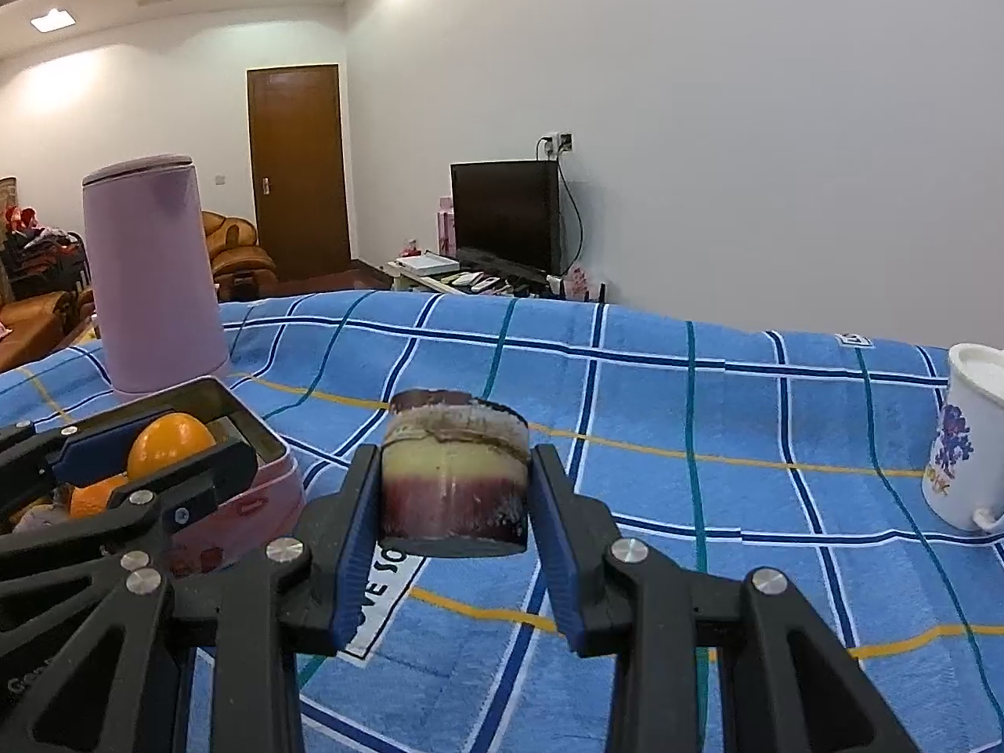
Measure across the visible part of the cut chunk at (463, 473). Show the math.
Actual size: about 3.3 cm
Edges: (382, 472), (528, 475)
Apparent size = sqrt((528 - 382)^2 + (475 - 472)^2) = 146 px
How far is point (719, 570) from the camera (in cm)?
18.8
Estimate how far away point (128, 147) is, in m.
3.303
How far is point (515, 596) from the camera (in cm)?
19.1
